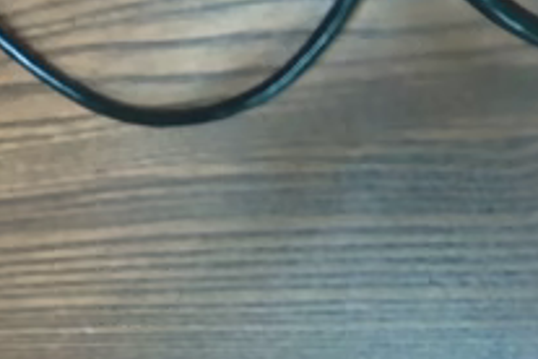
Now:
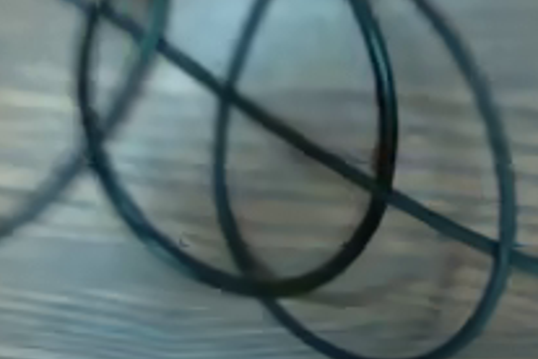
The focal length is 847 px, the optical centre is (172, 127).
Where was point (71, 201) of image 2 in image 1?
[358, 31]
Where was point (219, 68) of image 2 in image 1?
out of view
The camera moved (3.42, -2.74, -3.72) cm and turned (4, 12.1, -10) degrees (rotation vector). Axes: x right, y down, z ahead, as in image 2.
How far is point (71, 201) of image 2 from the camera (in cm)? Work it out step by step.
Same point in image 1: (358, 31)
Lens distortion: small
Corrected for the turn = (358, 31) rotated by (-4, -12.1, 10) degrees = (185, 109)
Disparity in x = 185 - 71 = 114 px
Pixels from centre = 185 - 172 = 13 px
Depth = (focal length * move right - pixels from centre * move ahead) / disparity = (847 * 3.42 - 13 * (-3.72)) / 114 = (2896.74 - (-48.36)) / 114 = 2945.1 / 114 = 25.8 cm
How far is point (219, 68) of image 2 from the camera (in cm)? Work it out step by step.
Same point in image 1: out of view, so can't triangulate
Depth: about 25.1 cm
